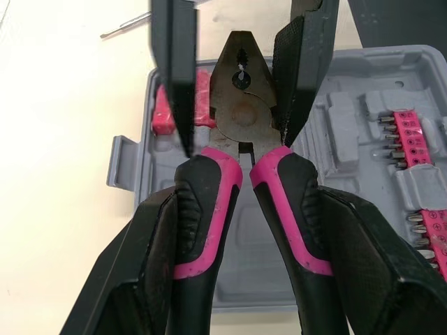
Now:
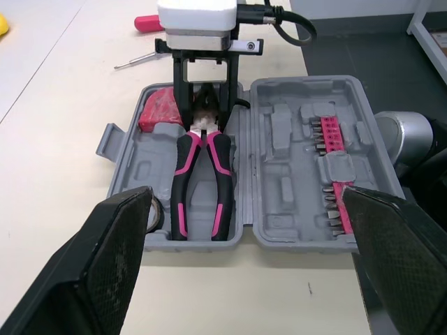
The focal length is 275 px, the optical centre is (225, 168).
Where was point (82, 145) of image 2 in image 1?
[81, 156]
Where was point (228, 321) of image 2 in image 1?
out of view
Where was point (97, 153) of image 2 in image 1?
[108, 184]
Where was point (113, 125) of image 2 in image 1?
[122, 139]
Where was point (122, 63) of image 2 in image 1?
[111, 30]
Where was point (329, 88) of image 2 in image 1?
[398, 64]
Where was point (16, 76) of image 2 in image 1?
out of view
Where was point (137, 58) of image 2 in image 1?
[130, 21]
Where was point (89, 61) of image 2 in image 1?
[65, 26]
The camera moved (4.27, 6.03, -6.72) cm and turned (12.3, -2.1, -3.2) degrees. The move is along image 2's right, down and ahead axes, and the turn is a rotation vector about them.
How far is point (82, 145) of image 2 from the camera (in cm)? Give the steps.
In image 1: (81, 156)
Lens distortion: small
Without the rotation = (81, 156) rotated by (-12.3, 2.1, 3.2) degrees = (91, 207)
Parallax in y = 207 − 145 = 62 px
Pixels from centre = 207 − 168 = 39 px
Depth = (focal length × move down − pixels from centre × move ahead) / parallax = (275 × 6.03 − 39 × (-6.72)) / 62 = (1658.25 − (-262.08)) / 62 = 1920.33 / 62 = 31.0 cm
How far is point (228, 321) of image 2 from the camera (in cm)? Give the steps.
In image 1: out of view, so can't triangulate
Depth by eye ≈ 19.5 cm
